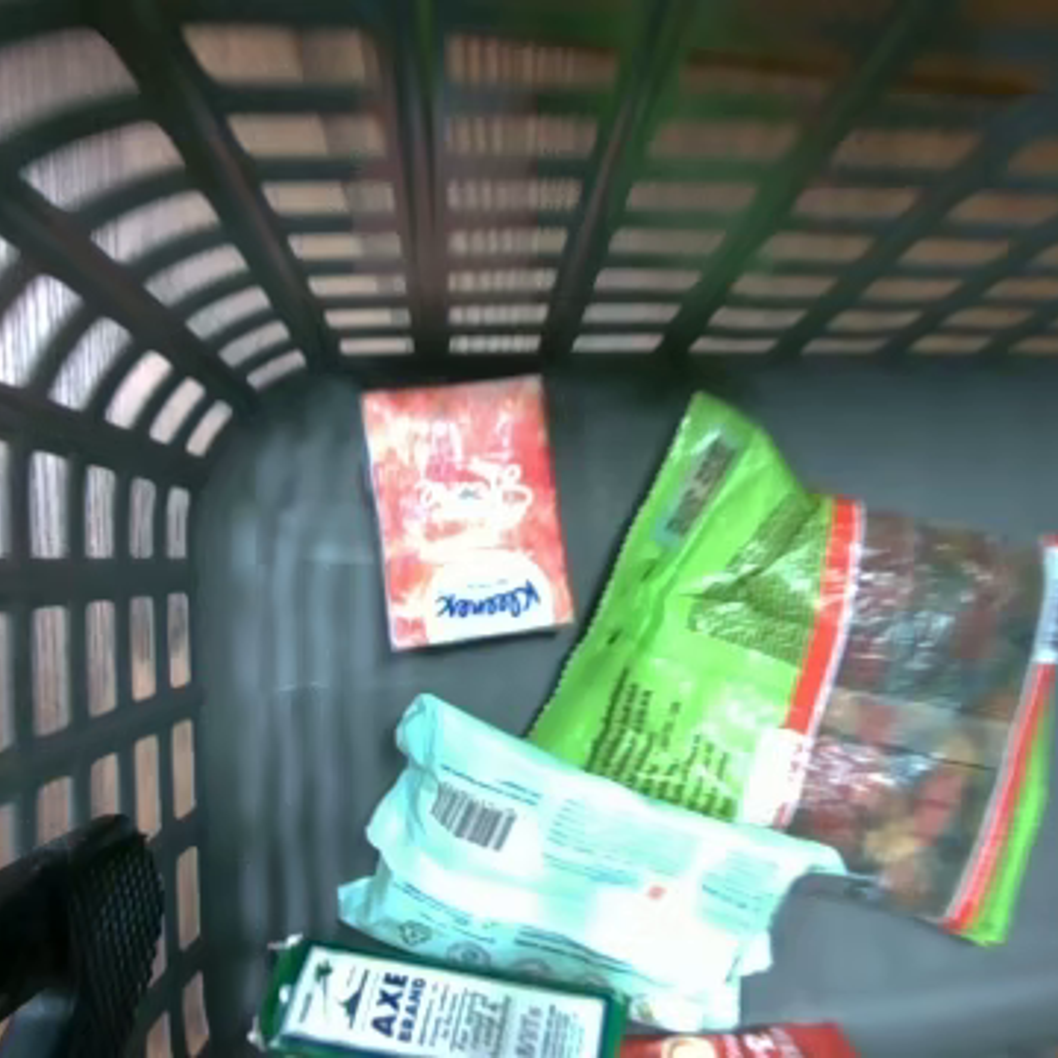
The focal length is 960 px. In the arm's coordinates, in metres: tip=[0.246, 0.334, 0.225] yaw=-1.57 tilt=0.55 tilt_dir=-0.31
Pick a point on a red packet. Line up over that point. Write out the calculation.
Red packet: pixel (459, 436)
Spot straight below the gripper: (508, 678)
Gap right in the picture ~ -0.016 m
Gap up in the picture ~ 0.070 m
Picture right, in the arm's axes = (cos(yaw), sin(yaw)) = (cos(-1.57), sin(-1.57)) = (0.001, -1.000)
Picture up, in the arm's axes = (-sin(yaw), cos(yaw)) = (1.000, 0.001)
Move = gap right * picture right + gap up * picture up = -0.016 * (0.001, -1.000) + 0.070 * (1.000, 0.001) = (0.070, 0.016) m
New position = tip + move = (0.246, 0.334) + (0.070, 0.016) = (0.316, 0.350) m
Length of the move = sqrt(0.070**2 + 0.016**2) = 0.072 m
Already lined up (within 0.02 m)? 0.072 >= 0.02, so no
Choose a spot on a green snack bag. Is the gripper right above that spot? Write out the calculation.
Green snack bag: pixel (818, 659)
Spot straight below the gripper: (508, 678)
Gap right in the picture ~ 0.094 m
Gap up in the picture ~ 0.006 m
Picture right, in the arm's axes = (cos(yaw), sin(yaw)) = (cos(-1.57), sin(-1.57)) = (0.001, -1.000)
Picture up, in the arm's axes = (-sin(yaw), cos(yaw)) = (1.000, 0.001)
Move = gap right * picture right + gap up * picture up = 0.094 * (0.001, -1.000) + 0.006 * (1.000, 0.001) = (0.006, -0.094) m
New position = tip + move = (0.246, 0.334) + (0.006, -0.094) = (0.252, 0.240) m
Length of the move = sqrt(0.006**2 + (-0.094)**2) = 0.094 m
Lined up (within 0.02 m)? 0.094 >= 0.02, so no
